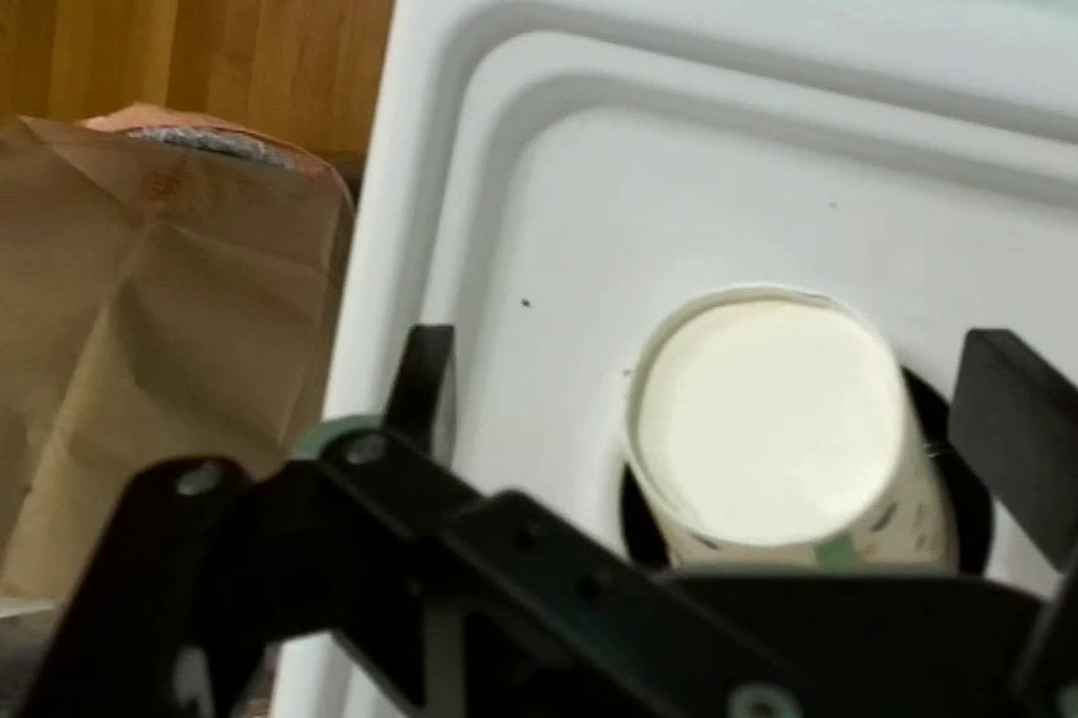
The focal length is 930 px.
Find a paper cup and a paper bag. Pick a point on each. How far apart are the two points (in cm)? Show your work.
Paper cup: at (775, 443), depth ≈ 19.3 cm
Paper bag: at (82, 333), depth ≈ 44.2 cm
Difference in the image plane ≈ 26.3 cm
Depth difference = 44.2 − 19.3 = 24.9 cm
Distance = √(difference in the image plane² + depth difference²) = √(26.3² + 24.9²) = 36.2 cm
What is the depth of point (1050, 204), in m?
0.24
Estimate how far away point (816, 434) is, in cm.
19.1
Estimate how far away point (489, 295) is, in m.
0.26
